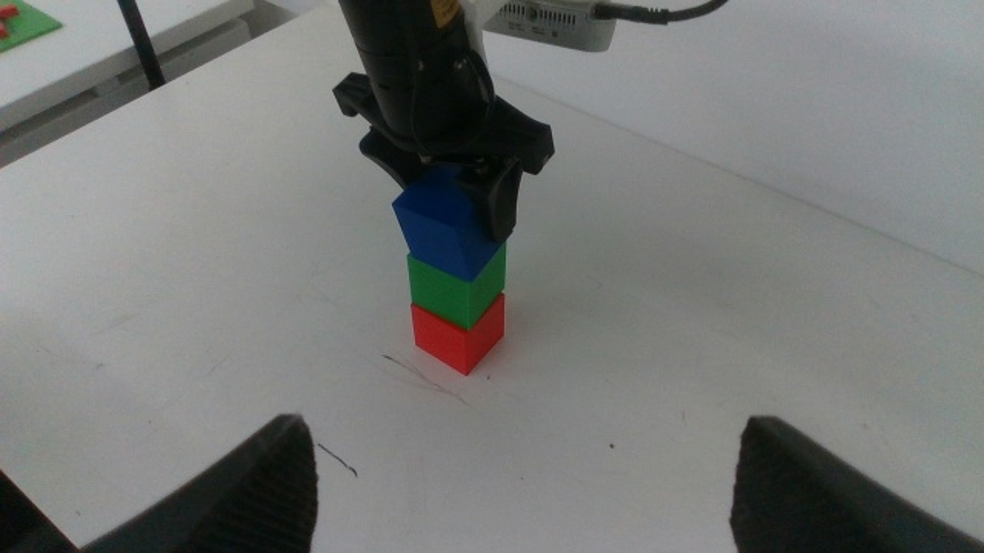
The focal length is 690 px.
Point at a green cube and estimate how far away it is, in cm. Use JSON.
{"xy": [455, 298], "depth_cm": 47.2}
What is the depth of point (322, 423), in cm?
49.8
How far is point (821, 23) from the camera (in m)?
0.567
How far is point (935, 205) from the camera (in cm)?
59.7
